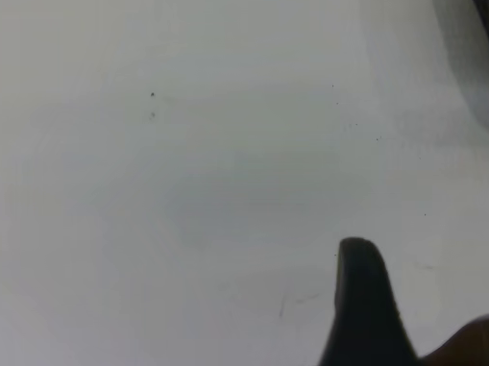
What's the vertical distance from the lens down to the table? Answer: 429 mm.
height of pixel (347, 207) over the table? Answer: 0 mm.
